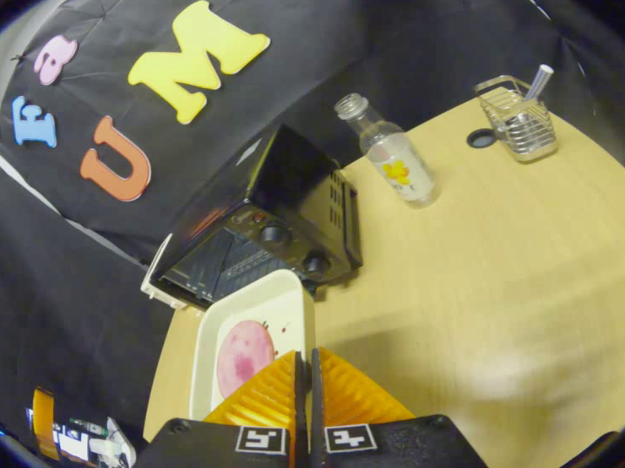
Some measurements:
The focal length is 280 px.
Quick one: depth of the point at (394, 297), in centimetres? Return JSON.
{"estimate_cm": 31.2}
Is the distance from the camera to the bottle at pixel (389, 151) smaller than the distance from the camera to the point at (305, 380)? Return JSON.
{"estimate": false}
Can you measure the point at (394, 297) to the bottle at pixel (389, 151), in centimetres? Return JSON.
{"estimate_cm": 20.4}
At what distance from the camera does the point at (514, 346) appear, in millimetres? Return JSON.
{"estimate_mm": 177}
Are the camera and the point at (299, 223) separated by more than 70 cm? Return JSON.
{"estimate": false}
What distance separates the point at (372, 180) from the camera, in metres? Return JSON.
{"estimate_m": 0.497}
